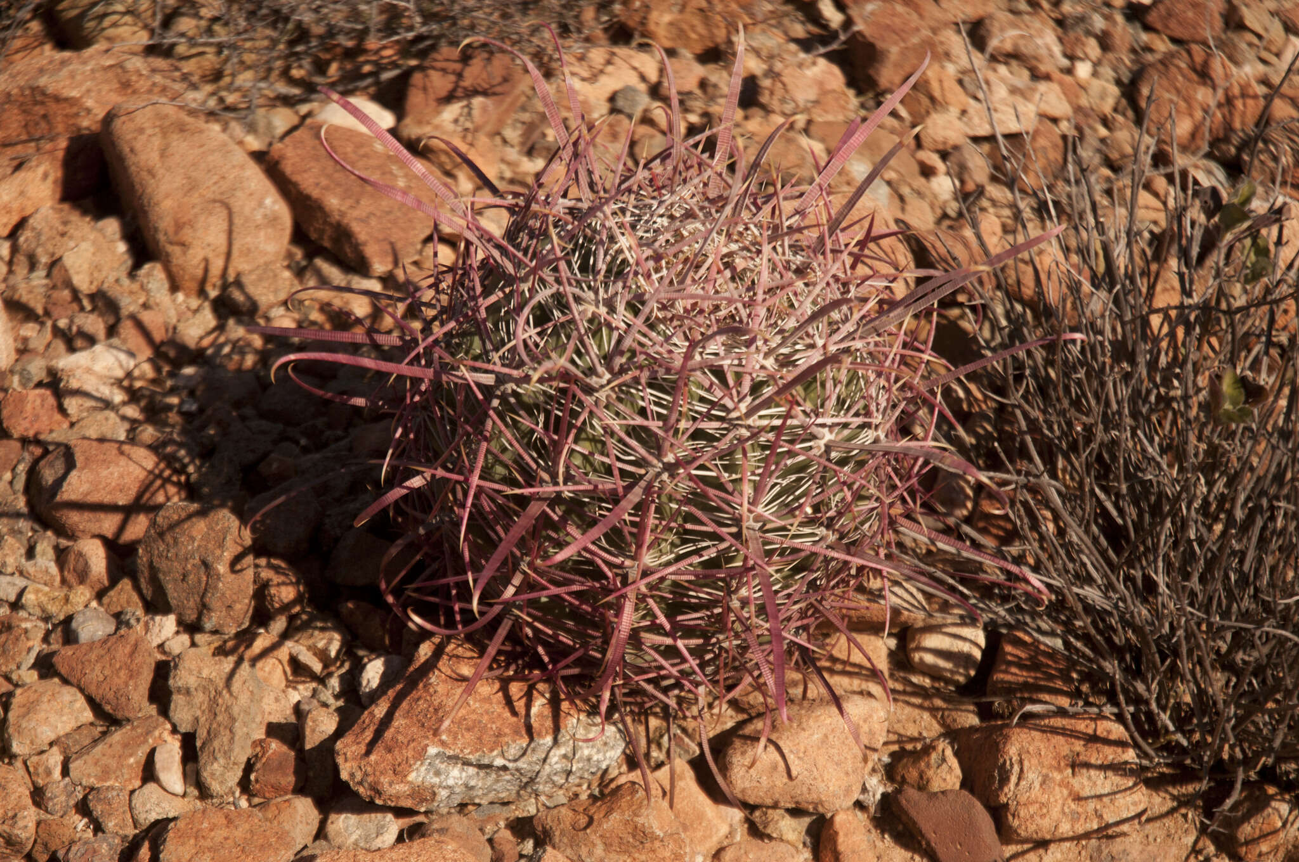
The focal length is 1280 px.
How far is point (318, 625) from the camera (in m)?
0.519
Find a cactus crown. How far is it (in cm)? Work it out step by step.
Position in the image: (659, 416)
Endpoints: (522, 669), (918, 71)
Span in the image = √((918 - 522)² + (669 - 71)²) = 717 px
Real span ≈ 23.2 cm
Distance from the camera = focal length · real span / span in the image = 1280 · 23.2 / 717 = 41.4 cm
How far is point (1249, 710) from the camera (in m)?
0.460
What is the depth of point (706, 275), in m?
0.405
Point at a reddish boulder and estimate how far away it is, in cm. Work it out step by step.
Position in the image: (101, 488)
Endpoints: (28, 490), (183, 488)
Span in the image = √((183 - 28)² + (490 - 488)²) = 155 px
Real span ≈ 6.7 cm
Distance from the camera = focal length · real span / span in the image = 1280 · 6.7 / 155 = 55.3 cm
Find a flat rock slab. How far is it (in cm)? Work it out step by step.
Position in the image: (473, 740)
Endpoints: (340, 740), (624, 743)
Span in the image = √((624 - 340)² + (743 - 740)²) = 284 px
Real span ≈ 10.1 cm
Distance from the camera = focal length · real span / span in the image = 1280 · 10.1 / 284 = 45.5 cm
